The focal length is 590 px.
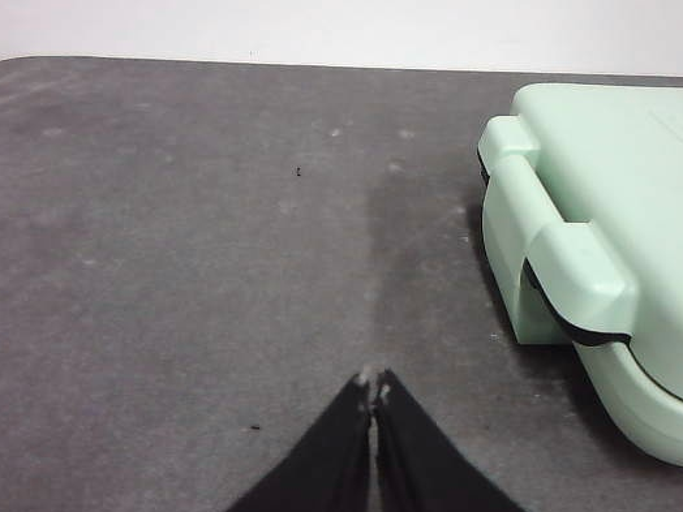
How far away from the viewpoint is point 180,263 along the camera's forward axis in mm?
352

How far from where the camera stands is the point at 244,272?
0.35 m

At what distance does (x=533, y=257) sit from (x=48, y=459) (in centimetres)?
21.4

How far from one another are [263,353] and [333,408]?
0.642 feet

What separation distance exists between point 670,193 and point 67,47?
642 mm

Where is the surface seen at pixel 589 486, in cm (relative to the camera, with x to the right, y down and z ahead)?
(9.9, 9.3, 23.5)

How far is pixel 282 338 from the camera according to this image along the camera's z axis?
302mm

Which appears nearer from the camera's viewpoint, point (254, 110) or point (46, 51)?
point (254, 110)

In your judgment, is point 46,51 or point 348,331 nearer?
point 348,331

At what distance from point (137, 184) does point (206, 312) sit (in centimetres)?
15.7

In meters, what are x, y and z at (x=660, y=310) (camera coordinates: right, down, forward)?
(0.110, 0.019, 0.200)

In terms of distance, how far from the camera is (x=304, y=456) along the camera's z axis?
87 millimetres

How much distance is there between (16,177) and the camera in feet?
1.42

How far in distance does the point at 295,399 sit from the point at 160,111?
0.37m

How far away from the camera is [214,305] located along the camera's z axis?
321mm

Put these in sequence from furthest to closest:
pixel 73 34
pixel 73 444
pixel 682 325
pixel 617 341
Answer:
pixel 73 34 > pixel 73 444 > pixel 617 341 > pixel 682 325

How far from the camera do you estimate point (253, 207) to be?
0.41 meters

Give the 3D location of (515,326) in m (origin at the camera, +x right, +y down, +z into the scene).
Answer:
(0.086, 0.035, 0.290)

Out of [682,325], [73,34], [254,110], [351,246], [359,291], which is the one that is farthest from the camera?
[73,34]

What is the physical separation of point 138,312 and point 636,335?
9.33 inches

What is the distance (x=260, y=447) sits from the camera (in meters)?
0.25

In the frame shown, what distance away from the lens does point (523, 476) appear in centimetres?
23.8
